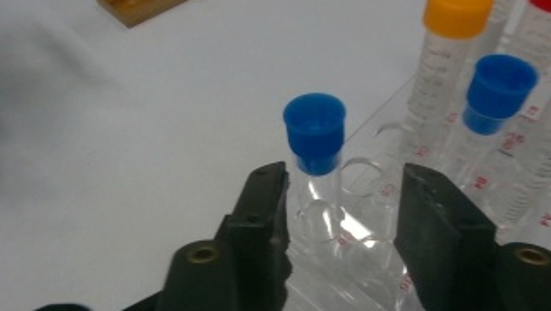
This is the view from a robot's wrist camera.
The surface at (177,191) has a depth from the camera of 23 cm.
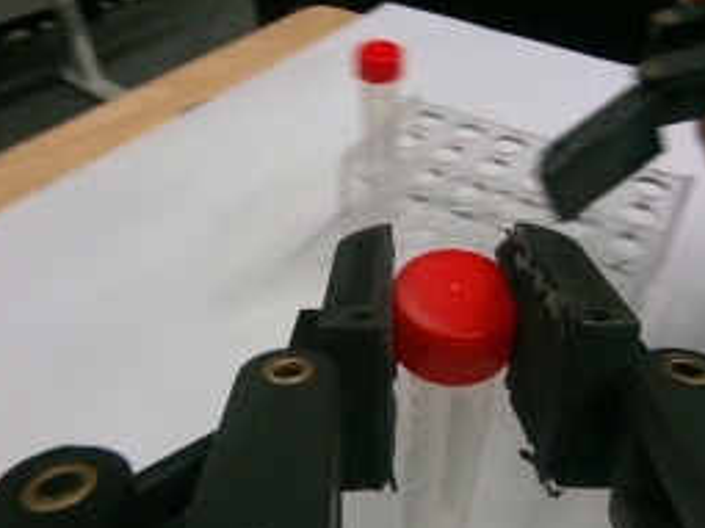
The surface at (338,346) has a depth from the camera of 8 cm.
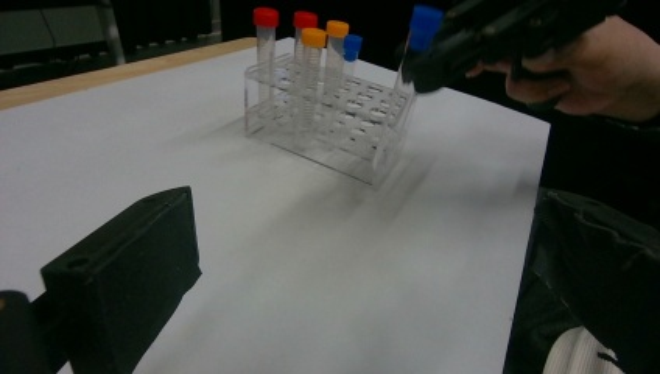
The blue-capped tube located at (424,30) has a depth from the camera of 19 cm.
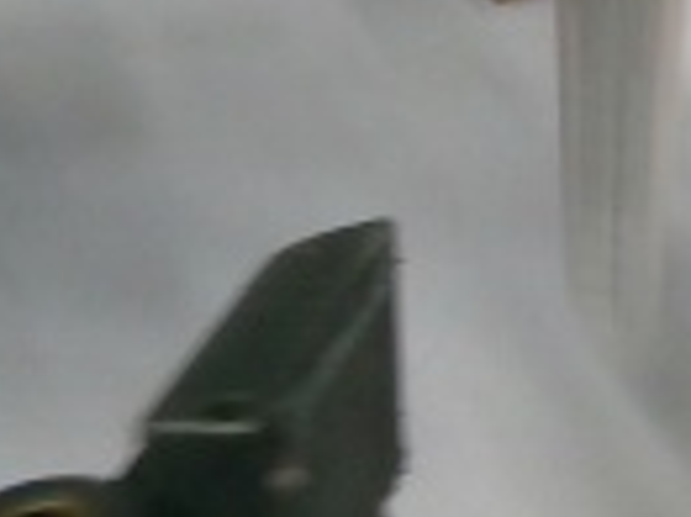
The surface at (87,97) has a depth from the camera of 34 cm.
